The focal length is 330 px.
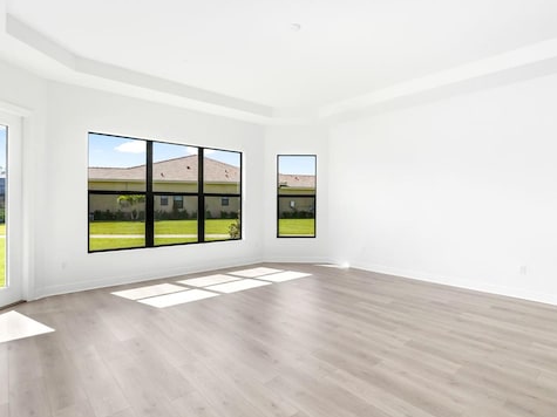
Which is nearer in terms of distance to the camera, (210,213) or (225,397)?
(225,397)

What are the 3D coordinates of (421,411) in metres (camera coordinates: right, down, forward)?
(0.88, 1.25, 2.00)

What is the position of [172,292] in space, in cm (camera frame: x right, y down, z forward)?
(-148, 119, 487)

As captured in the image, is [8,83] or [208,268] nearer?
[8,83]

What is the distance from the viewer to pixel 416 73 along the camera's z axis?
460 centimetres

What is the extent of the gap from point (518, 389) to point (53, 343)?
12.5 feet

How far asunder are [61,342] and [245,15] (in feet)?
11.6

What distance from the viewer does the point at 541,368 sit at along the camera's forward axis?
2.48 m

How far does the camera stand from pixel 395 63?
4.31 meters

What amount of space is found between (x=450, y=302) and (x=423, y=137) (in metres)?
2.70

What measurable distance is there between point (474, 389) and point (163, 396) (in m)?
2.10

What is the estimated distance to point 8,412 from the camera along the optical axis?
2.14 meters

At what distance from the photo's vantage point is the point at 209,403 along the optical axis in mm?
2162

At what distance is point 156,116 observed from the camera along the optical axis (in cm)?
566

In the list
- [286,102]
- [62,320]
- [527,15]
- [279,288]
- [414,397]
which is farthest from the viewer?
[286,102]

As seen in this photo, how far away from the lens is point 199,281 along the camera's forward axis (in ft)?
18.0

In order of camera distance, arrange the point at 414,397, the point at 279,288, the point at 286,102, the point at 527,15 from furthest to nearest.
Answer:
1. the point at 286,102
2. the point at 279,288
3. the point at 527,15
4. the point at 414,397

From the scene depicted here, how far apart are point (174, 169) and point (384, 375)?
5257 millimetres

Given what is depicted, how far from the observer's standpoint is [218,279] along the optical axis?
5.64 meters

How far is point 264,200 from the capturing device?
7.14 metres

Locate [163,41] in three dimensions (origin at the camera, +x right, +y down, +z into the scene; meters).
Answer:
(-1.31, -1.92, 3.93)

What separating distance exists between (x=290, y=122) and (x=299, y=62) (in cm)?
241

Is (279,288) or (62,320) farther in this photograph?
(279,288)
